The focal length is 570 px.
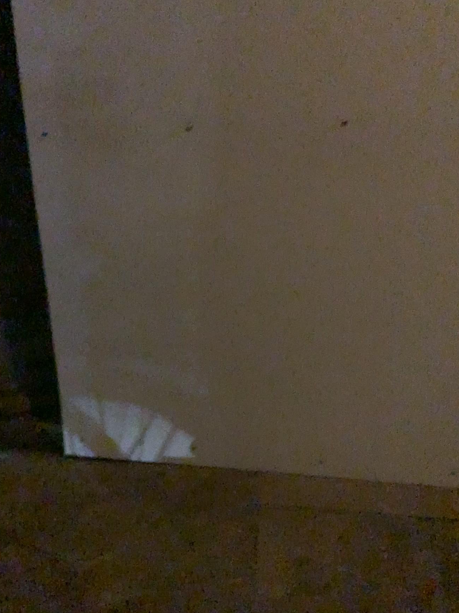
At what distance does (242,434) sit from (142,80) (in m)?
1.11

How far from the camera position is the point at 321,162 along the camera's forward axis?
150 centimetres

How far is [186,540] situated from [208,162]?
1.05m

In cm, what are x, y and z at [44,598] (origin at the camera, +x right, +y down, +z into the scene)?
(-47, 74, 143)

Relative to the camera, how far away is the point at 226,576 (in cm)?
148

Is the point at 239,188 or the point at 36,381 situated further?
the point at 36,381

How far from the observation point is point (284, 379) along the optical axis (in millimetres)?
1764

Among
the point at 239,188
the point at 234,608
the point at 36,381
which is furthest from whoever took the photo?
the point at 36,381

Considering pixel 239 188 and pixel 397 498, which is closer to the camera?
pixel 239 188

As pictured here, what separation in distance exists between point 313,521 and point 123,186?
1111mm

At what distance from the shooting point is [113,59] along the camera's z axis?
4.77ft

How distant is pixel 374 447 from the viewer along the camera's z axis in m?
1.82

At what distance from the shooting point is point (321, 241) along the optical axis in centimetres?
158

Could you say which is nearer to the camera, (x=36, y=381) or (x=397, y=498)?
(x=397, y=498)

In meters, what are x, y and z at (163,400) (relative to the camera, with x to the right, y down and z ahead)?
(-0.22, 0.31, 1.85)

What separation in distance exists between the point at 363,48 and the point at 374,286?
625mm

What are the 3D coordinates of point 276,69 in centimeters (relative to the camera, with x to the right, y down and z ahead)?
(12, -59, 142)

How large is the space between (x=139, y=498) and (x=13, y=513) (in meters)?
0.38

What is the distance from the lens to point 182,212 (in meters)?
1.59

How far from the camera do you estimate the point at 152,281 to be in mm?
1685

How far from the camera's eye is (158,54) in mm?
1434

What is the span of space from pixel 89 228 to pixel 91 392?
561mm

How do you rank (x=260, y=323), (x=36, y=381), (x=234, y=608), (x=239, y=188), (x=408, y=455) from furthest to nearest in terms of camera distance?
1. (x=36, y=381)
2. (x=408, y=455)
3. (x=260, y=323)
4. (x=239, y=188)
5. (x=234, y=608)
